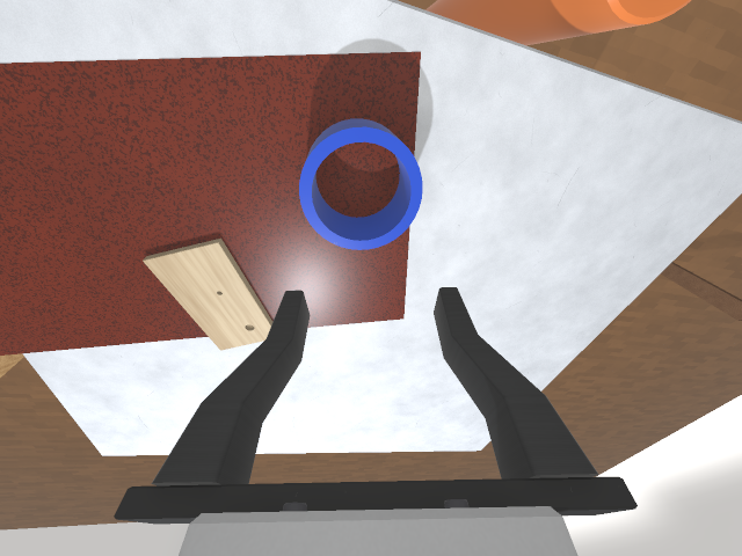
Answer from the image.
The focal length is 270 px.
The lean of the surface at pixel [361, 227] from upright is 0 deg.
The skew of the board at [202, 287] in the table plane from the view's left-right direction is 78 deg.
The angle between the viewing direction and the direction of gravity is 37 deg.
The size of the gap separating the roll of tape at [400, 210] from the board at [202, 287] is 0.100 m.
